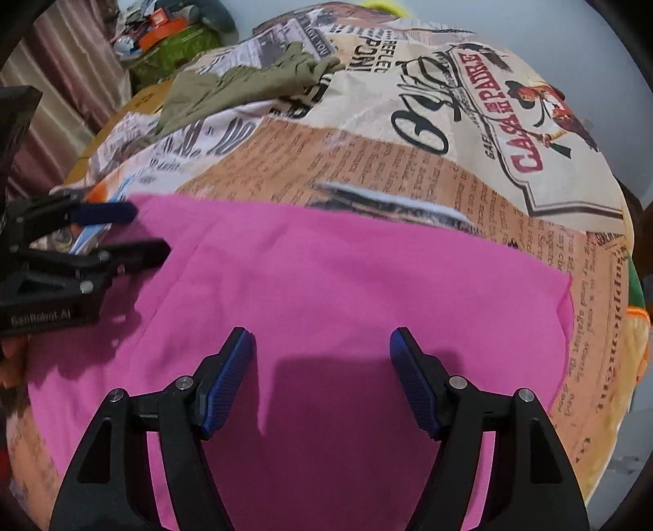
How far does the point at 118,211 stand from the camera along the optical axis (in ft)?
0.480

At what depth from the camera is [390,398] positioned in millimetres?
102

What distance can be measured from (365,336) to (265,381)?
2.01 inches

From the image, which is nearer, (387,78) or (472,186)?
(472,186)

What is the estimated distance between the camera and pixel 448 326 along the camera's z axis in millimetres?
114

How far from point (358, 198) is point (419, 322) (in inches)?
4.02

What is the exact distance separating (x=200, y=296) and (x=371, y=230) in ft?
0.335

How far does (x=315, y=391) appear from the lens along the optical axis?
0.342 ft

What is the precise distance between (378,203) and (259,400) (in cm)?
14.7

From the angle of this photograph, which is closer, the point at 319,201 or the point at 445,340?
the point at 445,340

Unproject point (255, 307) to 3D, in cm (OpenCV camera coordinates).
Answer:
(-3.2, 1.9, 12.4)

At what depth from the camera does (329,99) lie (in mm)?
221

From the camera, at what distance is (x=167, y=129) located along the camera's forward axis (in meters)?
0.283

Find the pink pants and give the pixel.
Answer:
(327, 278)

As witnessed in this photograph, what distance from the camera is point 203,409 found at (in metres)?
0.065

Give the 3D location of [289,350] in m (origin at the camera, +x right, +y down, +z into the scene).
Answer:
(-0.013, 0.037, 0.113)

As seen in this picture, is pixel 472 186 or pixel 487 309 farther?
pixel 472 186

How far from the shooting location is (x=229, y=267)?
133 mm
